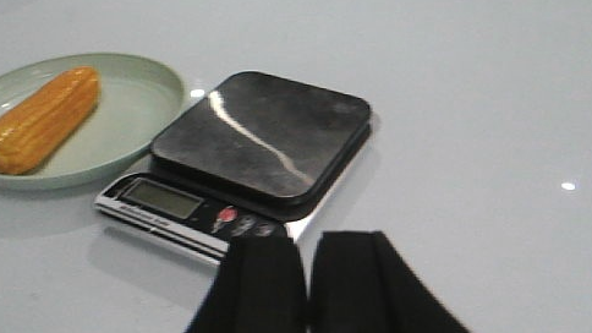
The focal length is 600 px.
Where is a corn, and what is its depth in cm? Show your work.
Position in the image: (29, 132)
Endpoints: (28, 97), (61, 143)
Size in the image = √((61 − 28)² + (143 − 97)²) = 57 px
Actual size ≈ 4.6 cm
Distance from the camera = focal length × actual size ÷ size in the image = 600 × 4.6 ÷ 57 = 48.4 cm
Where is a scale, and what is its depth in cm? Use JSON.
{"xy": [255, 157], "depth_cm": 43.5}
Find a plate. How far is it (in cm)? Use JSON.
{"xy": [143, 93], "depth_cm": 57.0}
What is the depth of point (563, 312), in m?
0.368
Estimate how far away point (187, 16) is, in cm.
74.4
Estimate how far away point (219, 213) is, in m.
0.406
